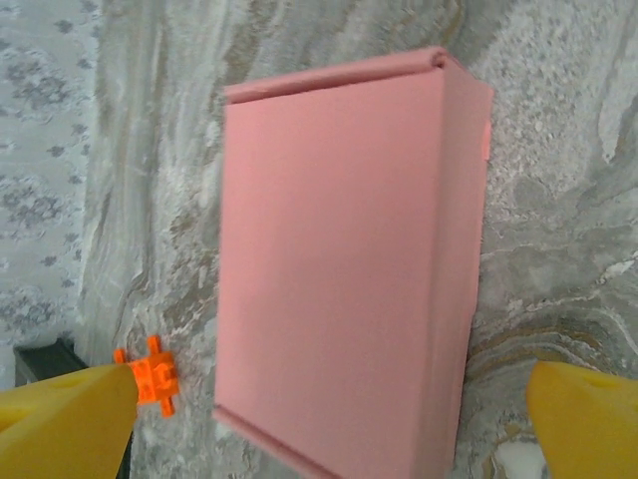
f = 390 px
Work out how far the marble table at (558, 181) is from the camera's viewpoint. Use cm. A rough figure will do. 13 cm
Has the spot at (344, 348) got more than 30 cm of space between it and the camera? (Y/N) N
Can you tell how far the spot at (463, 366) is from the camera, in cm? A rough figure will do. 15 cm
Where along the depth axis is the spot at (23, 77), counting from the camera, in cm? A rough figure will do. 35 cm
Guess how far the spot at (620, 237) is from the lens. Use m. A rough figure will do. 0.12 m
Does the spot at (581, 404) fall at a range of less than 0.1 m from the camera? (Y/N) Y
